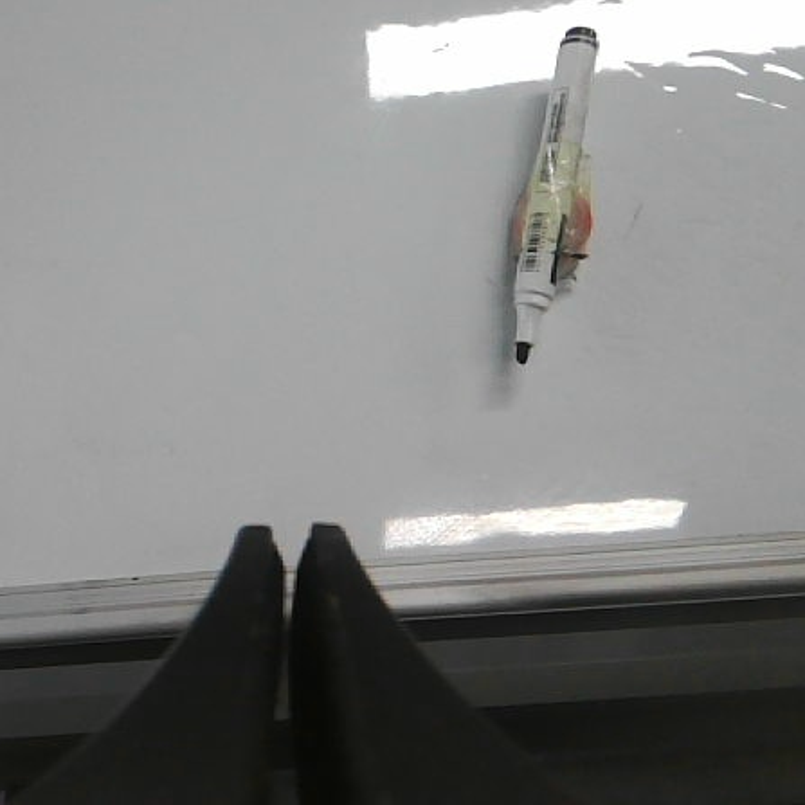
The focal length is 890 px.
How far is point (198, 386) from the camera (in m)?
0.341
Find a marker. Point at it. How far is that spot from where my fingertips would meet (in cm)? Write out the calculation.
Where the fingertips would meet: at (286, 589), depth ≈ 11.6 cm
Marker: at (559, 157), depth ≈ 33.4 cm
Forward = object depth - fingertip depth = 33.4 - 11.6 = 21.8 cm
Right of the fingertips ≈ 10.2 cm
Down from the fingertips ≈ -10.0 cm
Straight-line distance = √(forward² + right² + down²) = √(21.8² + 10.2² + (-10.0)²) = 26.1 cm
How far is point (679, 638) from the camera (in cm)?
32.6
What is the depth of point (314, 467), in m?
0.331
